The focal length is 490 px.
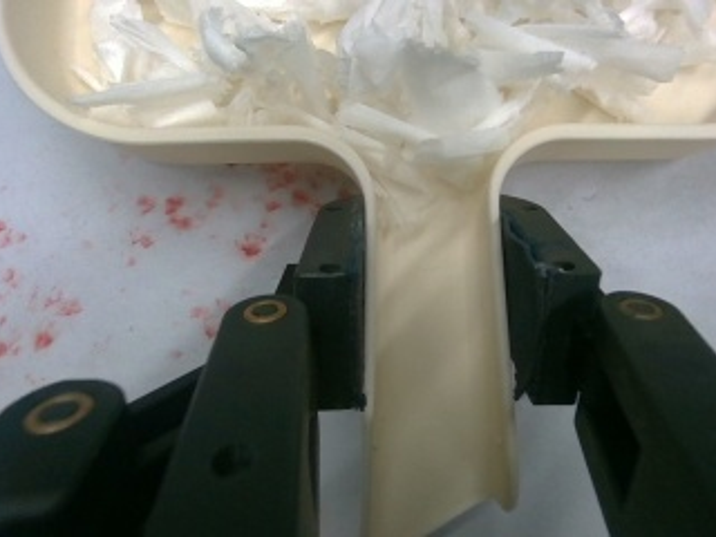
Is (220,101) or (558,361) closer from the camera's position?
(558,361)

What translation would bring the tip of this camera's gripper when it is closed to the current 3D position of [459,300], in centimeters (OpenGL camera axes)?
(0.6, -1.1, 0.9)

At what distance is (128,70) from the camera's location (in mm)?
110

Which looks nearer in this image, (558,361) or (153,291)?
(558,361)

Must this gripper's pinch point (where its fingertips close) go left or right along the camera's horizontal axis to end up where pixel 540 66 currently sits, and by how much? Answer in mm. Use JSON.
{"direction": "right", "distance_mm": 20}

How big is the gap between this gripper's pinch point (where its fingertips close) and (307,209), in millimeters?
30

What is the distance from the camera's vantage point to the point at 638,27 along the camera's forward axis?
0.326ft

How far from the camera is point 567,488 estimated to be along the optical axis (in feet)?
0.346

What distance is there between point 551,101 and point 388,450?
0.077 metres

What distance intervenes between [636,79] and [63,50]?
122mm

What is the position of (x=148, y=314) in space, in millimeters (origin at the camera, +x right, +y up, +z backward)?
(-49, -11, -119)

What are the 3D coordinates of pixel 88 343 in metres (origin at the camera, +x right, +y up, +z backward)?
(-0.063, -0.018, -0.119)

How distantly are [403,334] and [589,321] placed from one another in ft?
0.123

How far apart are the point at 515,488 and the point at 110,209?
0.109m

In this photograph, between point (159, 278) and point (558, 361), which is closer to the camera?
point (558, 361)

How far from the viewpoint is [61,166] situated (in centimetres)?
12.4

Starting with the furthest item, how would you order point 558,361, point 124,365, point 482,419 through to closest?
1. point 124,365
2. point 482,419
3. point 558,361

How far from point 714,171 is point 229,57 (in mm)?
115

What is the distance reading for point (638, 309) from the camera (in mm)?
65

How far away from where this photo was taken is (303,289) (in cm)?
7.1

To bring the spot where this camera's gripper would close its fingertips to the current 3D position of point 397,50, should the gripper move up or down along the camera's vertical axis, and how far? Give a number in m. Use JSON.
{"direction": "up", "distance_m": 0.036}

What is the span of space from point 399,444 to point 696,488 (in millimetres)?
58

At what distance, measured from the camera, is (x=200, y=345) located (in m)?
0.117

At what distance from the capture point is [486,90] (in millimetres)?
91

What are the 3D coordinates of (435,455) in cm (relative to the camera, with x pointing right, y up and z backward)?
(1.5, -3.6, -9.2)

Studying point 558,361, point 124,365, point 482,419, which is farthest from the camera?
point 124,365

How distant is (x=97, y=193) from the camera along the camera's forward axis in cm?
12.3
